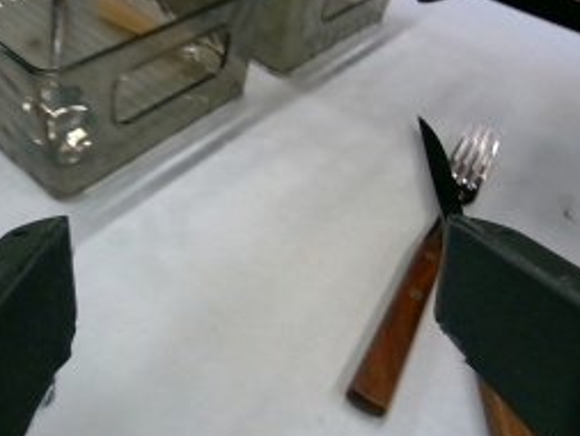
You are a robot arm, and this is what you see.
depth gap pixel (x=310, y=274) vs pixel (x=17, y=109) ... 0.037 m
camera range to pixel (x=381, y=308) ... 0.243 m
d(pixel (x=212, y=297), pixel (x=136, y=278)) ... 0.036 m
